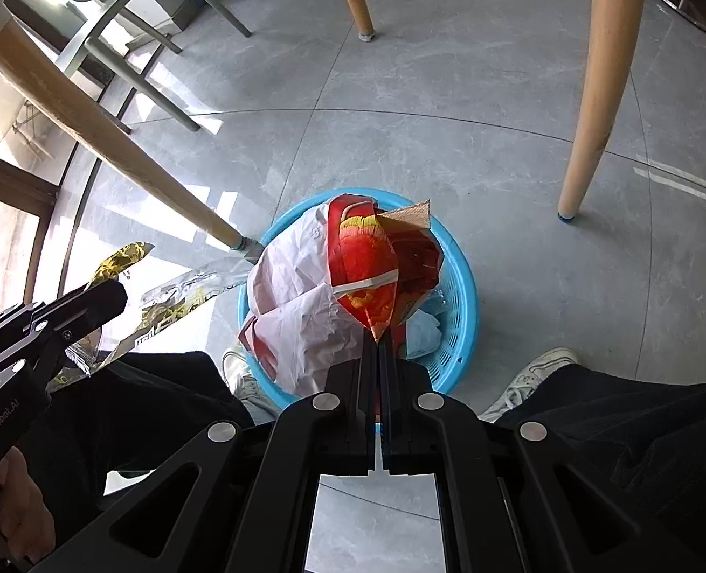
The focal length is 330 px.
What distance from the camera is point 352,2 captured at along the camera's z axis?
1.849ft

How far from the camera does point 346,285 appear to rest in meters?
0.117

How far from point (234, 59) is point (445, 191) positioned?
2.772ft

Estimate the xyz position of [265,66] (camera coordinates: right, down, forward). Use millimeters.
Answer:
(-268, -636, 795)

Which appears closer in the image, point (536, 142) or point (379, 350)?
point (379, 350)

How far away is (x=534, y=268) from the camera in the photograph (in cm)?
51.7

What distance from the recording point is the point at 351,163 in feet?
2.148

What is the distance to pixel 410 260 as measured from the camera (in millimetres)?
123

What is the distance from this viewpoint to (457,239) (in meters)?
0.567

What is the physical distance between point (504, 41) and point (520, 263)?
57.1 cm

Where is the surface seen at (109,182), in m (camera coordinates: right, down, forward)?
(-0.929, -0.361, 0.958)

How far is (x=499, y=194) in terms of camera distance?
1.817 feet

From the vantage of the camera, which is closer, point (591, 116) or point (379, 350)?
point (379, 350)

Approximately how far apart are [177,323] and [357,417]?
2.574 feet

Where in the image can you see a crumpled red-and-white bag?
(320, 288)

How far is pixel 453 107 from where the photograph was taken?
1.986 ft

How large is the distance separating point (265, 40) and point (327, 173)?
0.614 meters
